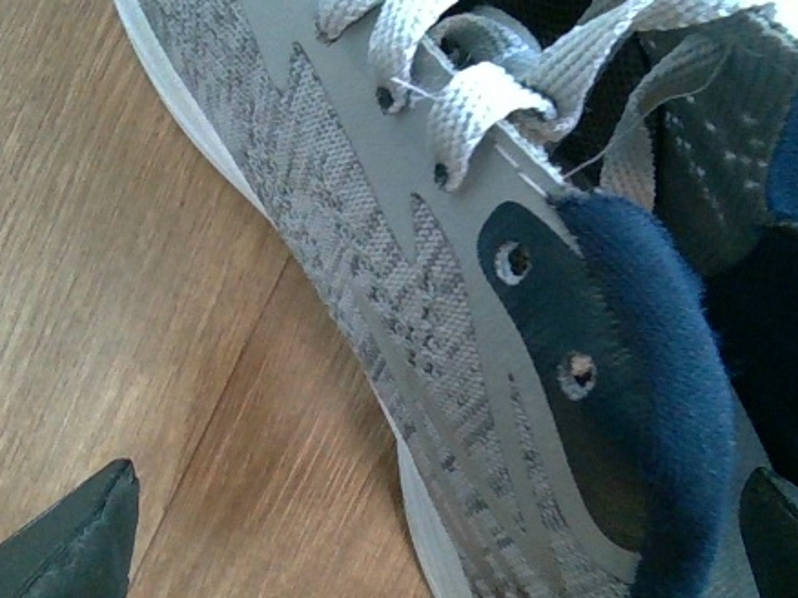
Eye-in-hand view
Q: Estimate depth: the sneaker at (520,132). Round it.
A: 0.08 m
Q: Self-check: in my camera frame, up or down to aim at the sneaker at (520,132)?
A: up
